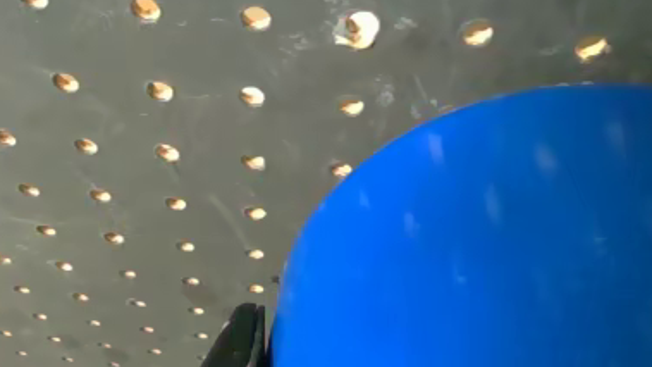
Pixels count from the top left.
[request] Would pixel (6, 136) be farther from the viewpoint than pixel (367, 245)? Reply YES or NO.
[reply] YES
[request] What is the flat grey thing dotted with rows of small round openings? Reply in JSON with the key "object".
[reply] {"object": "perforated panel"}
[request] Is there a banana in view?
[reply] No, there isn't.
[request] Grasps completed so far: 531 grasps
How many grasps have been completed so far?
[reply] So far, 531 grasps have been completed.
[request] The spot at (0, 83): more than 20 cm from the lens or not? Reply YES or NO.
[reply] NO
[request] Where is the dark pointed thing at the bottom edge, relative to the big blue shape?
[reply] The dark pointed thing is right next to the blue shape, on its left side.
